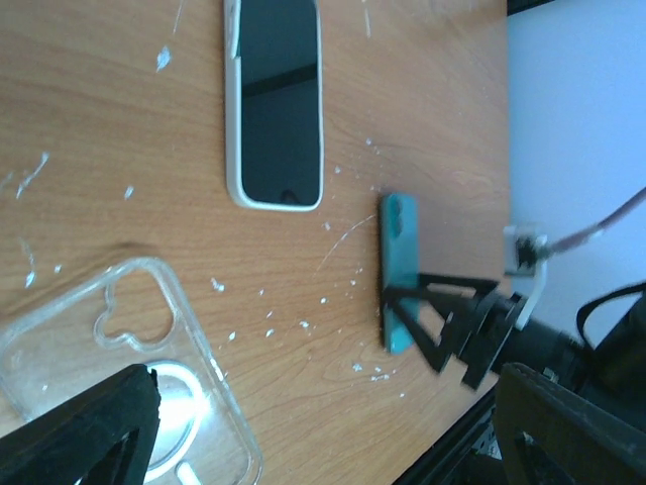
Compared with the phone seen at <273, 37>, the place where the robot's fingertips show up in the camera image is lower.
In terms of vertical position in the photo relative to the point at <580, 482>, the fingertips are further up.
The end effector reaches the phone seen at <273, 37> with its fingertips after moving 32 mm left, 85 mm up and 197 mm forward.
